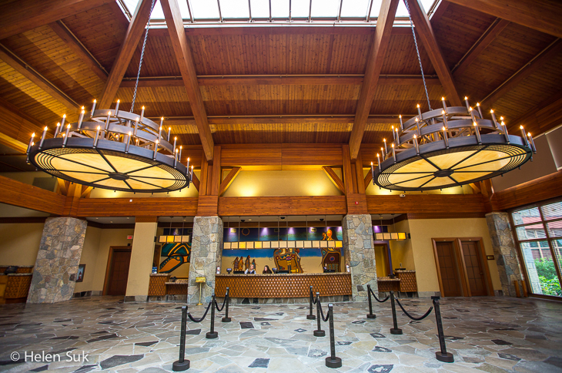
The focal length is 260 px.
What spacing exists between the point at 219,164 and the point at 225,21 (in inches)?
248

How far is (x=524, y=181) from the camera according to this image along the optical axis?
1096 centimetres

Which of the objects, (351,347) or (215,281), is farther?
(215,281)

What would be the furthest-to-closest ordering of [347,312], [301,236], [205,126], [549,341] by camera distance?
[301,236]
[205,126]
[347,312]
[549,341]

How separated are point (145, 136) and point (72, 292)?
11.6 meters

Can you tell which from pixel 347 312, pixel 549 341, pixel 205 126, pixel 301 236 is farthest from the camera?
pixel 301 236

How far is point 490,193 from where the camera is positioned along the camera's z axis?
1264 centimetres

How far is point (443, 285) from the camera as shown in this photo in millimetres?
12281

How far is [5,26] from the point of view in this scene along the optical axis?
6434mm

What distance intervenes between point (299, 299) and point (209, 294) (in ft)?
13.4

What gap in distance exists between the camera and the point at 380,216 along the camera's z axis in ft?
45.7

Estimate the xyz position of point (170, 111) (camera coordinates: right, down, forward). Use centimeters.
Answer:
(-511, -348, 1191)

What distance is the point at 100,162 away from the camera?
6297mm

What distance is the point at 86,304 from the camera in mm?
11312

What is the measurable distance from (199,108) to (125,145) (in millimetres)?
5682

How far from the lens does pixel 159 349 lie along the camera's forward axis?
5367 mm

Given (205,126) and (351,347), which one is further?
(205,126)

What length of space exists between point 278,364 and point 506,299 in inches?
458

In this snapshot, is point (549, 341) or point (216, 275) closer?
point (549, 341)

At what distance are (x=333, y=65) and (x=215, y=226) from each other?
8740mm

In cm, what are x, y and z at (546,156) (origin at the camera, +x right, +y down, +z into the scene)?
(1030, -115, 999)

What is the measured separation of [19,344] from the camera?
222 inches

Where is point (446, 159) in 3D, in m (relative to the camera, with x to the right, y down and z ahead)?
(4.04, -0.65, 6.30)
